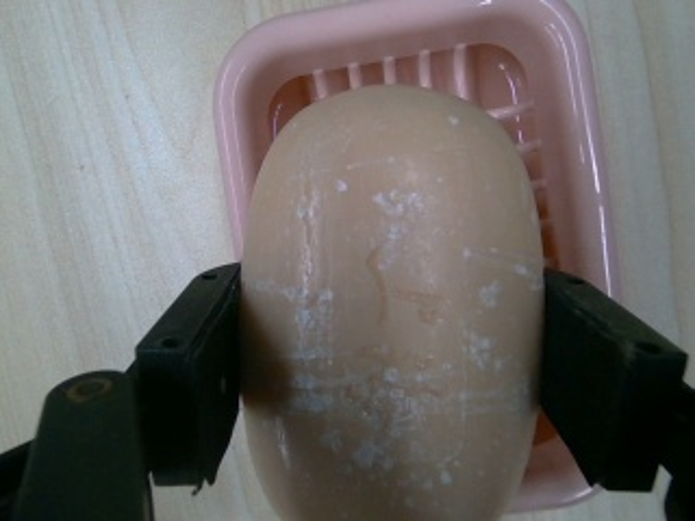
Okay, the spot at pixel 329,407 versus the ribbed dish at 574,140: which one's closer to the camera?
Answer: the spot at pixel 329,407
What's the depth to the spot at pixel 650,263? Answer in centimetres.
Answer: 13.6 centimetres
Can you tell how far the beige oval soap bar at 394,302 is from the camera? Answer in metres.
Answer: 0.072 metres
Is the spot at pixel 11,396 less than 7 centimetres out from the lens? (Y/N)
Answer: N
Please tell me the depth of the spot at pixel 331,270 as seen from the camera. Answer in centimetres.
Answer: 7.3 centimetres
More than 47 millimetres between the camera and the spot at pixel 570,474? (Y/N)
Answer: Y
